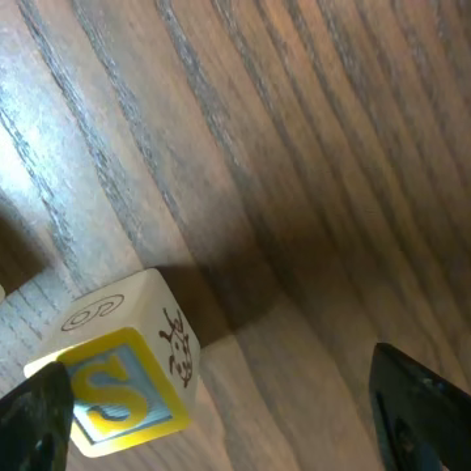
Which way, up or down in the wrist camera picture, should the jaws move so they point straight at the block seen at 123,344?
up
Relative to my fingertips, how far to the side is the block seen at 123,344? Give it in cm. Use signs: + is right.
-1.8
